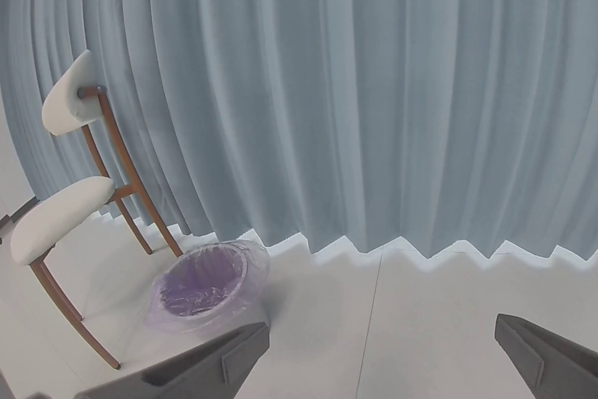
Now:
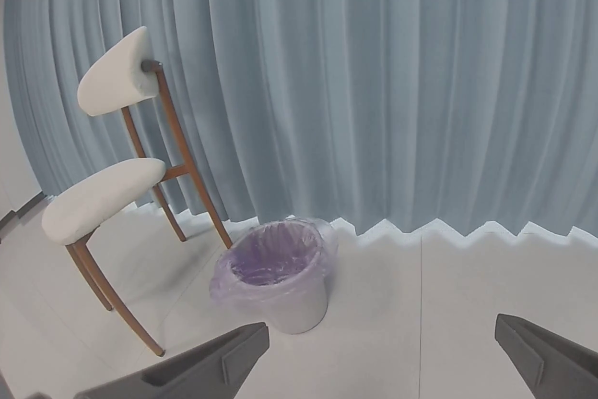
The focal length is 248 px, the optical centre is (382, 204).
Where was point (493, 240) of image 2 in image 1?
[462, 261]
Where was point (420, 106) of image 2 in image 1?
[363, 114]
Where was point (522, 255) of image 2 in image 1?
[497, 278]
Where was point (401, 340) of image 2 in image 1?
[338, 376]
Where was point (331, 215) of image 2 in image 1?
[289, 231]
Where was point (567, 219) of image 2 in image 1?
[549, 237]
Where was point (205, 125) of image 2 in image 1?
[159, 140]
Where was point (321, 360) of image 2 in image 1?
[255, 389]
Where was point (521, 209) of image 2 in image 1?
[493, 226]
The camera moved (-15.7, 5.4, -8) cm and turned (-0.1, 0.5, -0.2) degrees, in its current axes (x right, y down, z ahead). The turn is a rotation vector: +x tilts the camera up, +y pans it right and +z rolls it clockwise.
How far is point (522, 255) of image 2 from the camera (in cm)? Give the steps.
In image 1: (497, 278)
Lens distortion: too large to triangulate
Depth by eye ~ 80.7 cm
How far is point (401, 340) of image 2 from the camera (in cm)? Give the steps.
In image 1: (338, 376)
Lens distortion: too large to triangulate
Depth by eye ~ 58.7 cm
